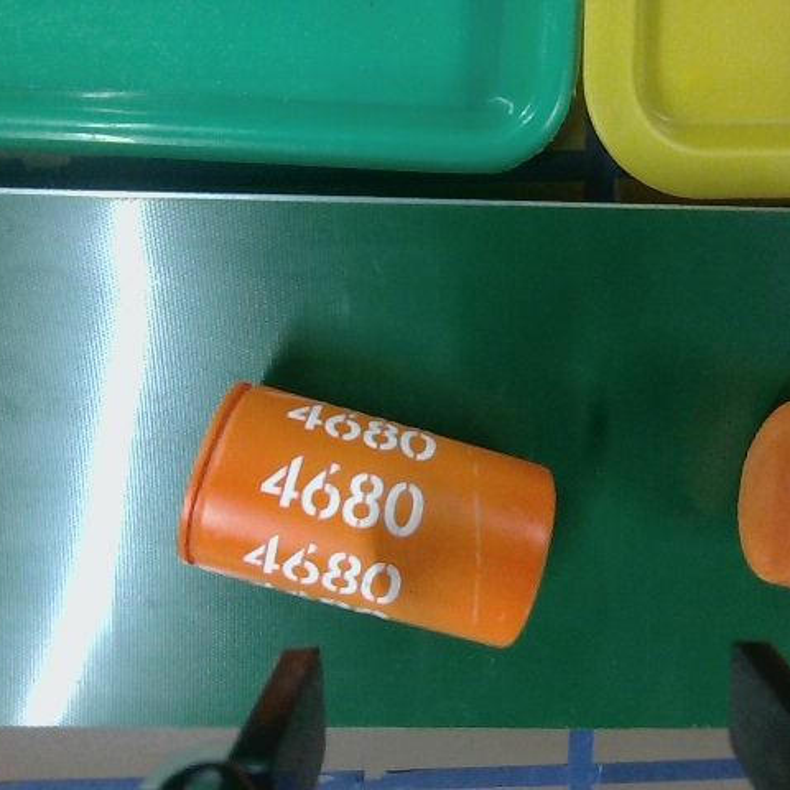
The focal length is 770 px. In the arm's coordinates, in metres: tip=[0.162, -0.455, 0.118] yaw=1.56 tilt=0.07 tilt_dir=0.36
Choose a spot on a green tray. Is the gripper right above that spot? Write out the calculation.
Green tray: at (351, 83)
Spot straight below the gripper: (515, 634)
Offset right in the picture ≈ -0.042 m
Offset up in the picture ≈ 0.141 m
Picture right, in the arm's axes = (cos(yaw), sin(yaw)) = (cos(1.56), sin(1.56)) = (0.011, 1.000)
Picture up, in the arm's axes = (-sin(yaw), cos(yaw)) = (-1.000, 0.011)
Move = offset right × picture right + offset up × picture up = -0.042 × (0.011, 1.000) + 0.141 × (-1.000, 0.011) = (-0.141, -0.040) m
Target = tip + move = (0.162, -0.455) + (-0.141, -0.040) = (0.021, -0.495) m
Length of the move = √((-0.141)² + (-0.040)²) = 0.147 m
Lined up (within 0.02 m)? 0.147 ≥ 0.02, so no
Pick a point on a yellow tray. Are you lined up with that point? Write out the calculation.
Yellow tray: at (720, 97)
Spot straight below the gripper: (515, 634)
Offset right in the picture ≈ 0.077 m
Offset up in the picture ≈ 0.134 m
Picture right, in the arm's axes = (cos(yaw), sin(yaw)) = (cos(1.56), sin(1.56)) = (0.011, 1.000)
Picture up, in the arm's axes = (-sin(yaw), cos(yaw)) = (-1.000, 0.011)
Move = offset right × picture right + offset up × picture up = 0.077 × (0.011, 1.000) + 0.134 × (-1.000, 0.011) = (-0.133, 0.078) m
Target = tip + move = (0.162, -0.455) + (-0.133, 0.078) = (0.029, -0.377) m
Length of the move = √((-0.133)² + 0.078²) = 0.154 m
Lined up (within 0.02 m)? 0.154 ≥ 0.02, so no
